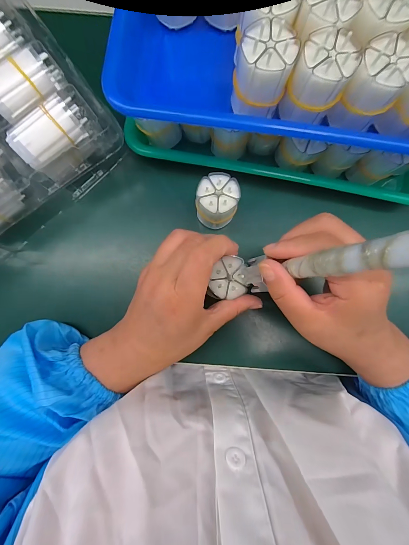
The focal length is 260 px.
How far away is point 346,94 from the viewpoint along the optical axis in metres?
0.19

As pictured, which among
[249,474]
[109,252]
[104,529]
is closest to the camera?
[104,529]

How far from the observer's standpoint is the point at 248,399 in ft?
0.73

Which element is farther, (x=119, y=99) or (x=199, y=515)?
(x=119, y=99)

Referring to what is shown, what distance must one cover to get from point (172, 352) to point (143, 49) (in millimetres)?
259

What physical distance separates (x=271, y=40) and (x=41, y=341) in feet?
0.98

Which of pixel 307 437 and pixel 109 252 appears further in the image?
pixel 109 252

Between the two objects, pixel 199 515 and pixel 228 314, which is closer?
pixel 199 515

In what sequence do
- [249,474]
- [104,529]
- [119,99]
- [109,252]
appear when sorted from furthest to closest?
1. [109,252]
2. [119,99]
3. [249,474]
4. [104,529]

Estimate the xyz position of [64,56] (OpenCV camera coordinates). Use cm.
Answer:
(-14.0, -21.7, 26.1)

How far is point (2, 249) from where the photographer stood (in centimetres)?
29.9

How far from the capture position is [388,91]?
0.578 feet

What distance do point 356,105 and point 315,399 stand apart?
225 mm

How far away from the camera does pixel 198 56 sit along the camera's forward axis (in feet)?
0.77

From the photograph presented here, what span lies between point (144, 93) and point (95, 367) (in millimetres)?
238

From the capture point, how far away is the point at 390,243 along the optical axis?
0.12 meters

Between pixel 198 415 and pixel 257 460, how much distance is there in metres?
0.05

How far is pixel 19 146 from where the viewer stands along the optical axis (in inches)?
8.65

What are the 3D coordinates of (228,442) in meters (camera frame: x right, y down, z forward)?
(0.017, 0.115, 0.177)

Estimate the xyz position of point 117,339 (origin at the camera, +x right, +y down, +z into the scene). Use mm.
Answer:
(-78, 60, 233)

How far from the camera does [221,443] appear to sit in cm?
17.5

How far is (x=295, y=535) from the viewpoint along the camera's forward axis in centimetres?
13.2

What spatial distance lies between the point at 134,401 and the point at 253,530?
10.9cm
